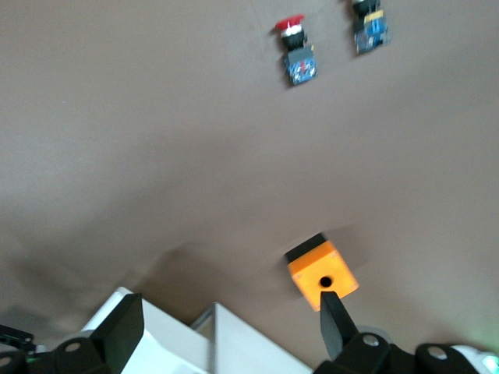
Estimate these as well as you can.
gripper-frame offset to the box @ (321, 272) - Right 4.5 inches, down 3.7 inches, forward 10.4 inches
